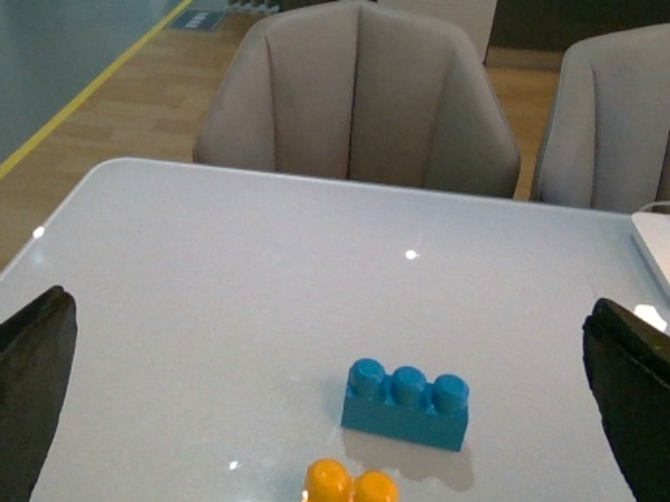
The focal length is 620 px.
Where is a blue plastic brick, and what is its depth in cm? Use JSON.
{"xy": [397, 406], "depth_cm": 46.5}
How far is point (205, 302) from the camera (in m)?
0.635
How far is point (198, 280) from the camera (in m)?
0.665
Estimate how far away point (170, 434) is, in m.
0.492
